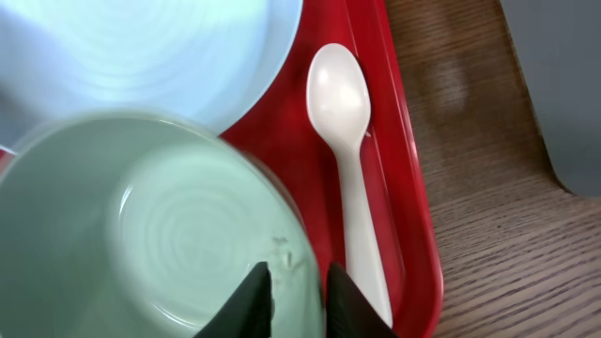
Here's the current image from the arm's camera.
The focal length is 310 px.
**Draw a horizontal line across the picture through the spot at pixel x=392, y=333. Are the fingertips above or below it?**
In the picture, the fingertips are above the spot at pixel x=392, y=333.

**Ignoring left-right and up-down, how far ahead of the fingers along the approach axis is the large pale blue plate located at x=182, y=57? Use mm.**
97 mm forward.

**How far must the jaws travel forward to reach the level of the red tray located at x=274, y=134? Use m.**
0.09 m from the fingertips.

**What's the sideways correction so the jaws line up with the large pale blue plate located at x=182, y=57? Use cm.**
Looks like 6 cm left.

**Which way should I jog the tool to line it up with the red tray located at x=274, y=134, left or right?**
Left!

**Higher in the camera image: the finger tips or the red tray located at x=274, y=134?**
The red tray located at x=274, y=134 is higher in the camera image.

